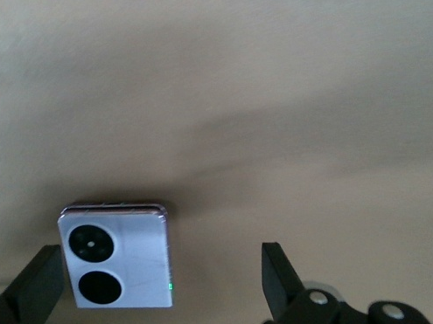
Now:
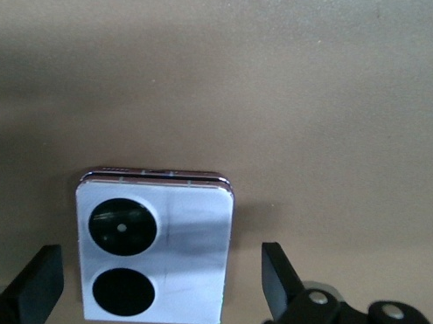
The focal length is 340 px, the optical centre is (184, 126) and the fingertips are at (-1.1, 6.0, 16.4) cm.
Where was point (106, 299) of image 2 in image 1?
[89, 293]
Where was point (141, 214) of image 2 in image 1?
[102, 234]
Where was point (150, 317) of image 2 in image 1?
[121, 304]
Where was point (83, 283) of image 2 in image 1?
[72, 282]
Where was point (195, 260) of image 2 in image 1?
[145, 263]
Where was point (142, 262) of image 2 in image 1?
[108, 266]
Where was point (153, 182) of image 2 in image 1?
[108, 212]
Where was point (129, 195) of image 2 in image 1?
[92, 222]
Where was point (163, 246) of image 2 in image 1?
[121, 255]
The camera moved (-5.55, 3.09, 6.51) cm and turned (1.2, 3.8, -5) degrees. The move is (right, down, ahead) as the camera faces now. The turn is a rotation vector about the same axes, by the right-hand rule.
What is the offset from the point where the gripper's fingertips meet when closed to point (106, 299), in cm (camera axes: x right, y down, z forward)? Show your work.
Same point in image 1: (89, 293)
Lens distortion: small
Without the rotation = (89, 293) rotated by (-1.2, -3.8, 5) degrees = (48, 296)
Shift in x = 48 - 106 = -58 px
Pixels from centre = 48 - 184 = -136 px
Depth = (focal length * move right - pixels from centre * move ahead) / shift = (340 * (-5.55) - (-136) * 6.51) / (-58) = (-1887 - (-885.36)) / (-58) = -1001.64 / (-58) = 17.3 cm
Right of the camera ~ -4.0 cm
Down from the camera ~ 9.0 cm
Offset = (right, down, depth) - fingertips = (-4.0, 9.0, 17.3) - (-1.1, 6.0, 16.4) = (-2.9, 3.0, 0.9) cm
Would the fingertips close on that exact spot? no
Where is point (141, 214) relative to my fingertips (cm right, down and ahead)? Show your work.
Same point in image 1: (102, 234)
Lens distortion: small
Without the rotation = (102, 234) rotated by (-1.2, -3.8, 5) degrees = (67, 235)
Shift in x = 67 - 141 = -74 px
Pixels from centre = 67 - 184 = -117 px
Depth = (focal length * move right - pixels from centre * move ahead) / shift = (340 * (-5.55) - (-117) * 6.51) / (-74) = (-1887 - (-761.67)) / (-74) = -1125.33 / (-74) = 15.2 cm
Right of the camera = (x - centre x) * depth / focal length = (141 - 184) * 15.2 / 340 = -1.9 cm
Down from the camera = (y - centre y) * depth / focal length = (214 - 126) * 15.2 / 340 = 3.9 cm
Offset = (right, down, depth) - fingertips = (-1.9, 3.9, 15.2) - (-1.1, 6.0, 16.4) = (-0.8, -2.1, -1.2) cm
Would the fingertips close on that exact spot? no
